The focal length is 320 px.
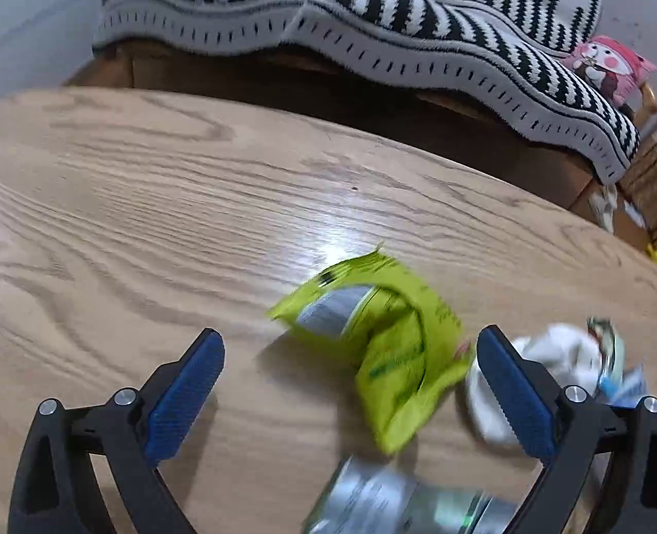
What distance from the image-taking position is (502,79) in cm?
55.2

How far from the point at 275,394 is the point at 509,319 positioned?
15.6cm

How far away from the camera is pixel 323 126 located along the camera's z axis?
246 mm

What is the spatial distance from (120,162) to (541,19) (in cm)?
138.3

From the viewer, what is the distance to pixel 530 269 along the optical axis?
21.4 cm

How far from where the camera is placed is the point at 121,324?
0.14 metres

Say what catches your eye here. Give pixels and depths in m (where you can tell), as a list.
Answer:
- green snack bag [386,345]: 0.118 m
- silver wrapper [377,515]

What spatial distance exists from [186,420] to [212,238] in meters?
0.12

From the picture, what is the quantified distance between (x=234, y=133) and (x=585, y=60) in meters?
1.16

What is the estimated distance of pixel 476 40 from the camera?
0.52 metres

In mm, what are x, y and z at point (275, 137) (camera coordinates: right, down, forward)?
(-42, -100, 229)

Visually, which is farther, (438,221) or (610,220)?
(610,220)

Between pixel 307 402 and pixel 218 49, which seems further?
pixel 218 49

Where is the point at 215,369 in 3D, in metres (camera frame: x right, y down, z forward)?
(-0.043, 0.039, 0.110)

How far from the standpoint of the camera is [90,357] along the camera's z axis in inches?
5.01

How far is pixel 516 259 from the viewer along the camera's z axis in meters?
0.21

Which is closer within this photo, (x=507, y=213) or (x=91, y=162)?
(x=91, y=162)

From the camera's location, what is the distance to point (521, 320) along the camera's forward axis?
18.9 centimetres
